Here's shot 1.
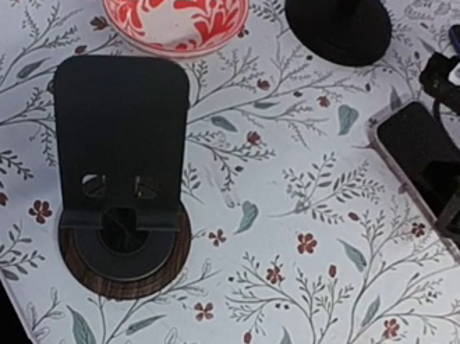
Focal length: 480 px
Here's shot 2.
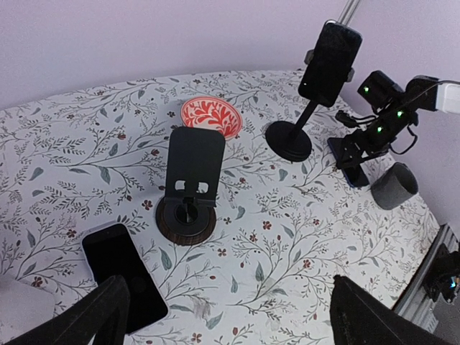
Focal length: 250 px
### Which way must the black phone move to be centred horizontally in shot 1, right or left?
left

